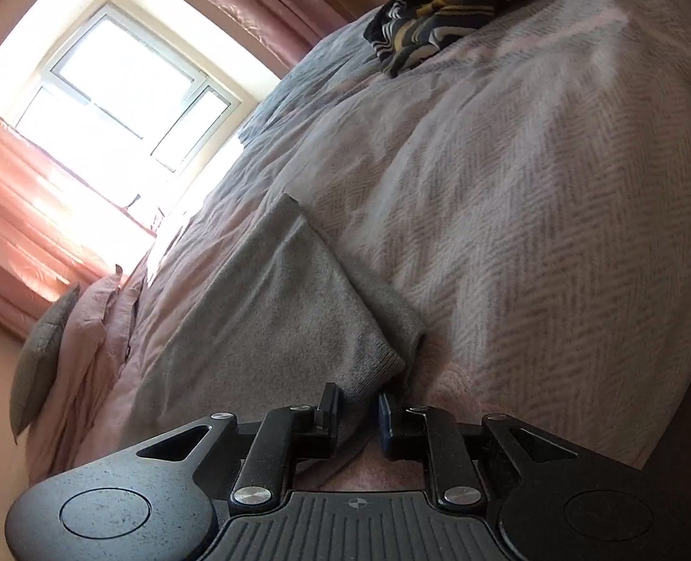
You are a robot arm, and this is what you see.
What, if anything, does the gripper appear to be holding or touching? The gripper's fingertips appear to be at the edge of a folded grey fabric item, possibly touching it.
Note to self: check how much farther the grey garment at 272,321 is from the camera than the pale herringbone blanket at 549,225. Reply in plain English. 8.6 cm behind.
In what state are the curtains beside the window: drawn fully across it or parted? Parted
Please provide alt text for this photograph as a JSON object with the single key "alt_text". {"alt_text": "A black two-fingered gripper at the edge of a folded grey fabric item on a bed, with a dark patterned cloth, pillows, pink curtains and a bright window beyond."}
